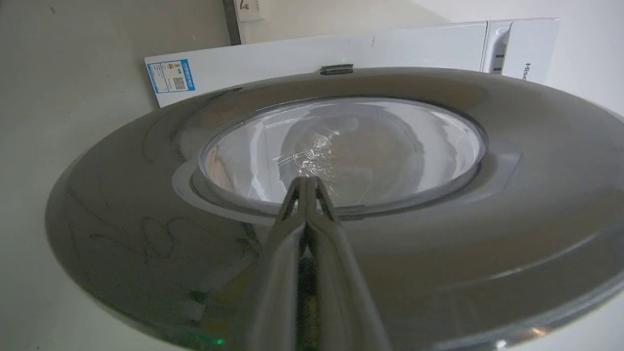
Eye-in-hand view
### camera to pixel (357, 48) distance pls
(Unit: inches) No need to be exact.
Roughly 21 in

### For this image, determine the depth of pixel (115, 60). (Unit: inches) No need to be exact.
Roughly 21 in

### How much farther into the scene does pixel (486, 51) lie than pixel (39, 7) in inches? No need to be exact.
Roughly 5 in

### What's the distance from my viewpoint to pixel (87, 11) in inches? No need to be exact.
Roughly 18 in

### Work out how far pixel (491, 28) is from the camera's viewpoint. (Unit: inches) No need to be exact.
Roughly 18 in

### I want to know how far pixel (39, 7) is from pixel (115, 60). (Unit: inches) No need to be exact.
Roughly 6 in

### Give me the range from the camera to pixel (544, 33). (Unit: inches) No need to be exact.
Roughly 18 in

